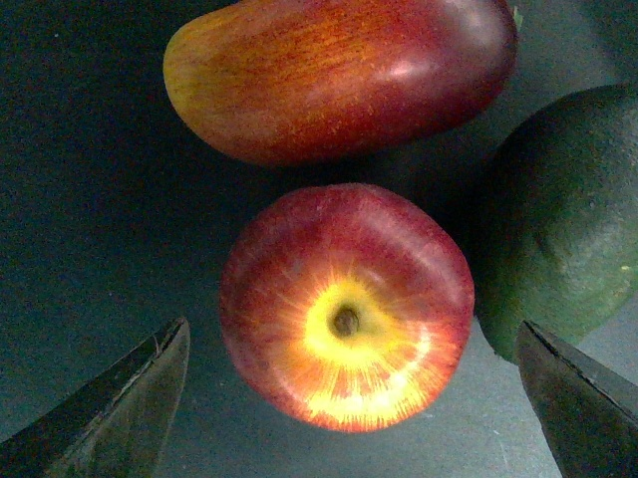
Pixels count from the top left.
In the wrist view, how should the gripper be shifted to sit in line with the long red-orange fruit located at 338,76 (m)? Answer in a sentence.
That's 0.003 m to the left and 0.055 m up.
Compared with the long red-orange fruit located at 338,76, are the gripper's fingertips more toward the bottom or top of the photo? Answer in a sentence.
The gripper's fingertips are closer to the bottom edge than the long red-orange fruit located at 338,76.
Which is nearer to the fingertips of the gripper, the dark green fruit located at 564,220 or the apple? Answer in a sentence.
The closer one is the apple.
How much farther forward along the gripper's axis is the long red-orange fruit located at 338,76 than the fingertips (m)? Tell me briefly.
Looks like 0.043 m.
